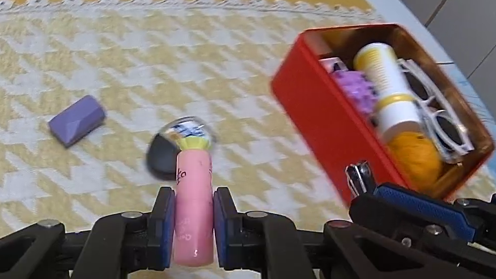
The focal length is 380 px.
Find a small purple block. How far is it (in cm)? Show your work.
Pixel: (85, 114)
Opposite edges: (55, 136), (100, 105)
Size in the image = √((100 - 55)² + (136 - 105)²) = 55 px
True size ≈ 3.8 cm
Depth = focal length · true size / size in the image = 380 · 3.8 / 55 = 26.3 cm
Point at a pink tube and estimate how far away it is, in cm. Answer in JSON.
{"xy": [195, 190], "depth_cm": 14.8}
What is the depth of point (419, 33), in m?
0.54
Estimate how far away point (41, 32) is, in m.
0.31
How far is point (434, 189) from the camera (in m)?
0.28
